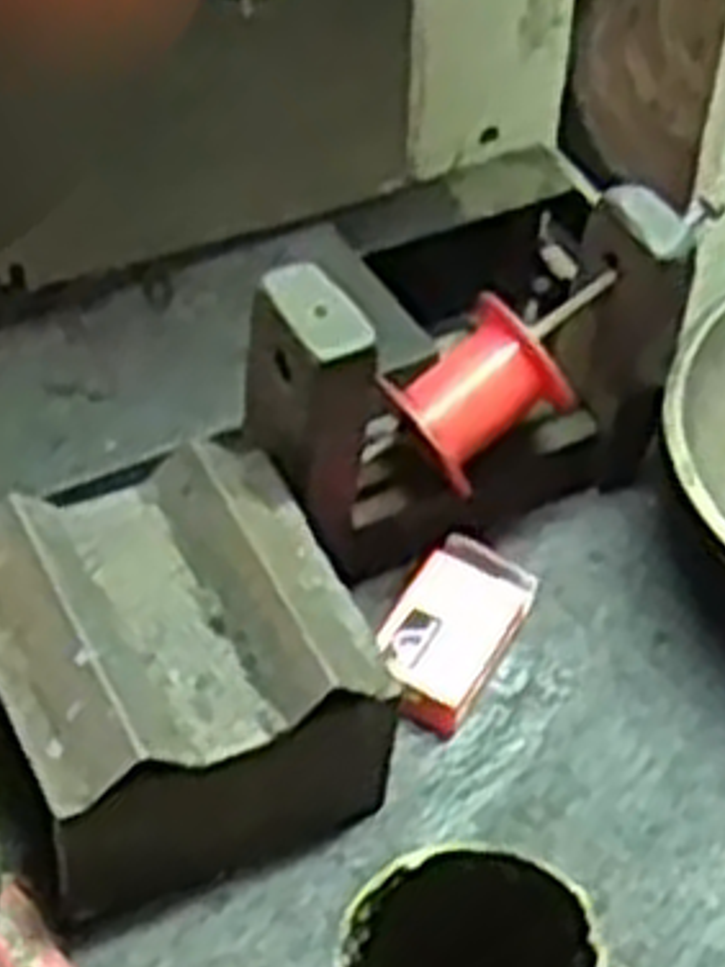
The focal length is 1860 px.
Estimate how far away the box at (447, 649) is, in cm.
70.0
